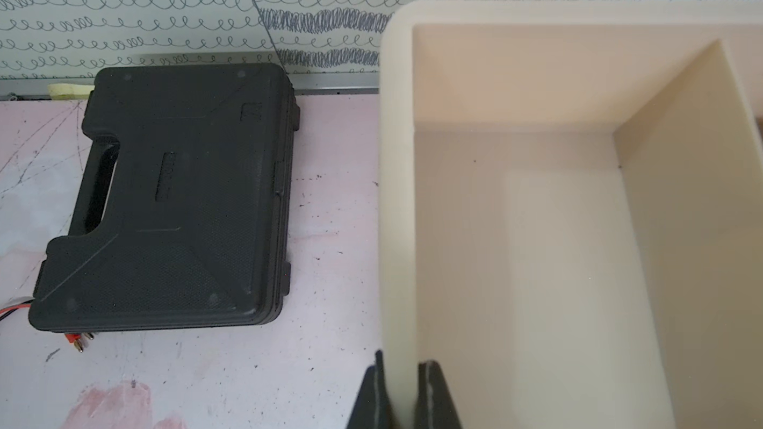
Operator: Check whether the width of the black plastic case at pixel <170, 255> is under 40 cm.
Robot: yep
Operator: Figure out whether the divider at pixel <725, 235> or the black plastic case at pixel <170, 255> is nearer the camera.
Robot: the divider
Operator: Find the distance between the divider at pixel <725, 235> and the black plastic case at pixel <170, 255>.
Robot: 35 cm
